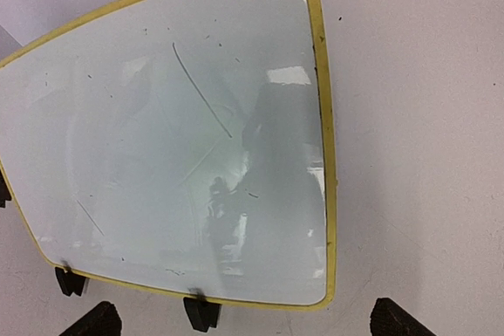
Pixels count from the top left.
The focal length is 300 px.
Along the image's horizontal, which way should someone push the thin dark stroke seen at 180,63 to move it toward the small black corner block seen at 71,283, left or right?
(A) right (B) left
(B)
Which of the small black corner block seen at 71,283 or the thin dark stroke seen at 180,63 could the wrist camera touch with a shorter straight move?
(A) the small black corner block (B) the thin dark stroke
(B)
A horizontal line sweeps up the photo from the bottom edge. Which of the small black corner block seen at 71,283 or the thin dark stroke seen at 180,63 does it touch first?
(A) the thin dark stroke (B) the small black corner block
(B)
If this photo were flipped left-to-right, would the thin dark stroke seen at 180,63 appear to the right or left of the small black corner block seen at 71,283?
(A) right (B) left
(B)
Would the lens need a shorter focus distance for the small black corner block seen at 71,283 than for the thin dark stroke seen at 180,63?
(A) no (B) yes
(A)
